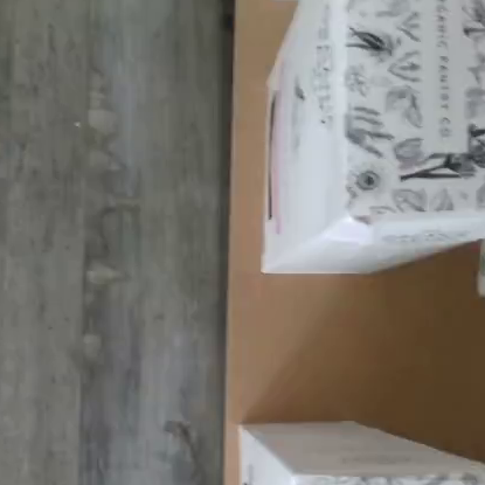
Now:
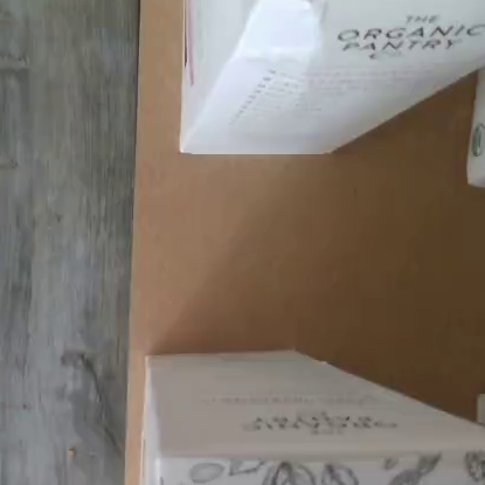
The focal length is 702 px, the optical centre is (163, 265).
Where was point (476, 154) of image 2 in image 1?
[484, 275]
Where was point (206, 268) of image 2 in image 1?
[282, 359]
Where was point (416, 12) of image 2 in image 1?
[428, 228]
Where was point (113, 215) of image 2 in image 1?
[203, 315]
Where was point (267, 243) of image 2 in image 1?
[328, 340]
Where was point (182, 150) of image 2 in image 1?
[264, 271]
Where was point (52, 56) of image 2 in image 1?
[157, 196]
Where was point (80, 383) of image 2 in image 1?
[178, 448]
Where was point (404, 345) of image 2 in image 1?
[436, 418]
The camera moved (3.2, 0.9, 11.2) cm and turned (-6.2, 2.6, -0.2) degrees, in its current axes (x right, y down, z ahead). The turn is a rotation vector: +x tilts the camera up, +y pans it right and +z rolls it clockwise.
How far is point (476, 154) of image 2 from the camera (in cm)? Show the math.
Same point in image 1: (484, 275)
Lens distortion: small
With the camera's turn undone = (484, 275) rotated by (6.2, -2.6, 0.2) degrees = (448, 200)
Disparity in y = 200 − 154 = 46 px
Pixels from centre = 200 − 265 = -65 px
Depth = (focal length × move down − pixels from centre × move ahead) / disparity = (702 × 0.9 − (-65) × 11.2) / 46 = (631.8 − (-728)) / 46 = 1359.8 / 46 = 29.6 cm
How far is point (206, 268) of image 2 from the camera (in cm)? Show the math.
Same point in image 1: (282, 359)
Lens distortion: small
With the camera's turn undone = (282, 359) rotated by (6.2, -2.6, 0.2) degrees = (248, 282)
Disparity in x = 248 − 206 = 42 px
Pixels from centre = 248 − 163 = 85 px
Depth = (focal length × move right − pixels from centre × move ahead) / disparity = (702 × 3.2 − 85 × 11.2) / 42 = (2246.4 − 952) / 42 = 1294.4 / 42 = 30.8 cm
